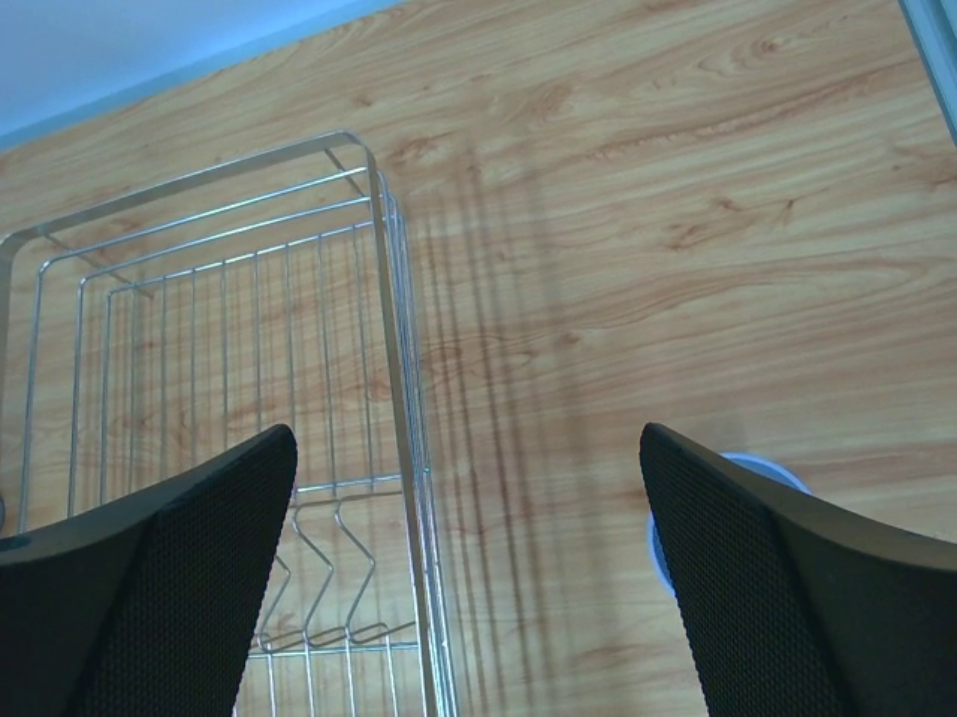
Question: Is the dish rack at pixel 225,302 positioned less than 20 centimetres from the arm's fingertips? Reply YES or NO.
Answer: NO.

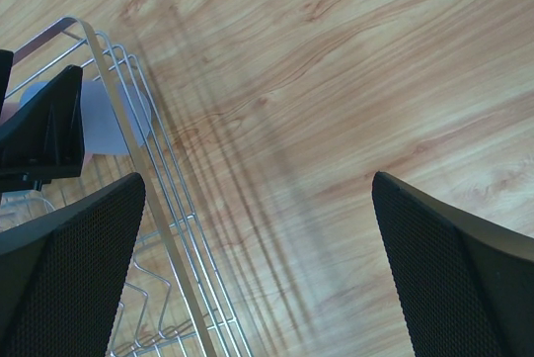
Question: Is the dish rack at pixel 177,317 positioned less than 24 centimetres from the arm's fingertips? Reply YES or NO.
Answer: NO.

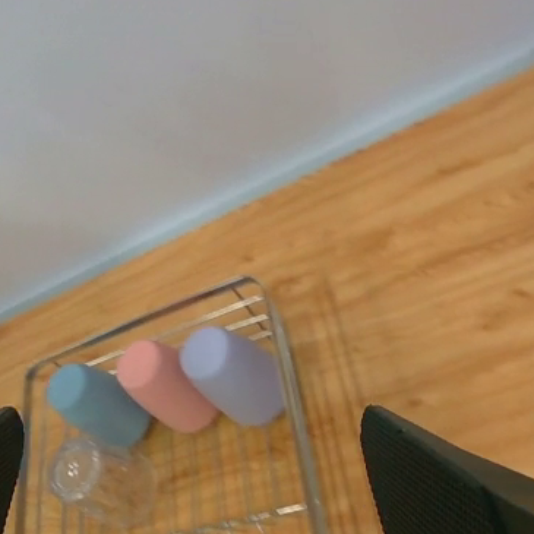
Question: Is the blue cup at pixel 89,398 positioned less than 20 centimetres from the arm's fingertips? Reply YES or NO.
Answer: NO.

